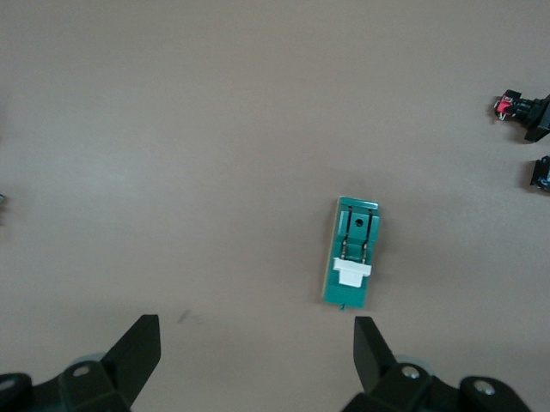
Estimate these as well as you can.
**Question:** Can you tell how far the point seen at (351, 251) is from the camera? Report lengths in millimetres. A rough figure will do.
**Answer:** 358 mm

**Question:** Estimate the camera's range to the spot at pixel (200, 184). Report lengths in millimetres. A rough figure will do.
**Answer:** 413 mm

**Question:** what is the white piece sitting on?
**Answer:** The teal rectangular part

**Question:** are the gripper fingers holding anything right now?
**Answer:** No, they're empty

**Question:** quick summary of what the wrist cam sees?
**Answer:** A plain grey-beige surface with a small teal rectangular part near the middle, dark objects cut off at the right edge, and two black gripper fingers at the bottom.

**Question:** From the viewpoint of this shot, is the spot at pixel (258, 324) under 500 mm away? Yes or no?
**Answer:** Yes

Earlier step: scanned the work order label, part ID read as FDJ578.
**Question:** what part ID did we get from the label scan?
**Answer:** FDJ578

